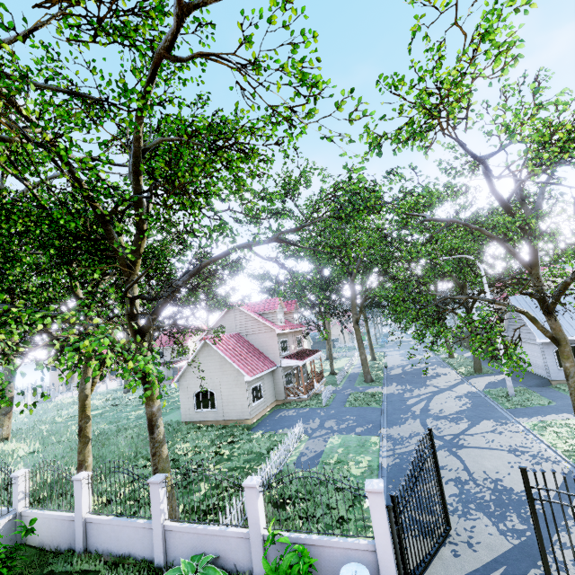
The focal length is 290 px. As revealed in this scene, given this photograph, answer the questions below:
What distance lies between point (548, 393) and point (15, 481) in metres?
28.6

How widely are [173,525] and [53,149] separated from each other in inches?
442

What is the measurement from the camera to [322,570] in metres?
7.18

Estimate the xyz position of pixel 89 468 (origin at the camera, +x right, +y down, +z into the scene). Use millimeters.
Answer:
(-8683, 7935, 12602)

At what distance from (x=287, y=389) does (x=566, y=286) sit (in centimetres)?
1995

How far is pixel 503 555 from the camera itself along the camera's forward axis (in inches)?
295

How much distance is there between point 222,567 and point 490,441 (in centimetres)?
1280

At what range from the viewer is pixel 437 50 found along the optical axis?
236 inches

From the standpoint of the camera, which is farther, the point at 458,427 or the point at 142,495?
the point at 458,427

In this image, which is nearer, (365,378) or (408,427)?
(408,427)

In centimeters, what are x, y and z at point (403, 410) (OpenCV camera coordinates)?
(803, 846, 1984)

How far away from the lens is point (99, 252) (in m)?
12.8

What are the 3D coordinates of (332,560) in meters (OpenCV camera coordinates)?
(1.12, 6.76, 7.12)

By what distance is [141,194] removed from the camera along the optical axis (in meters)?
9.88

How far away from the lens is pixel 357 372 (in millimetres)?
35906

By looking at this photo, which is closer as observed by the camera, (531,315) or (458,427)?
(531,315)

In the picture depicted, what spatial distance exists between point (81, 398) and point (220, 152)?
1234cm

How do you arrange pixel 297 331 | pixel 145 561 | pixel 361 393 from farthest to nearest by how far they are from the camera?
pixel 297 331, pixel 361 393, pixel 145 561

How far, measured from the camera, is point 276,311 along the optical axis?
26734 mm

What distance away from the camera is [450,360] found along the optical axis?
1393 inches

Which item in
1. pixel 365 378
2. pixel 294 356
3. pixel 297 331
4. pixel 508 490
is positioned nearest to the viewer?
pixel 508 490

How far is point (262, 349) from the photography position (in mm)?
26219

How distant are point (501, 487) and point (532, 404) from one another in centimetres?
1014
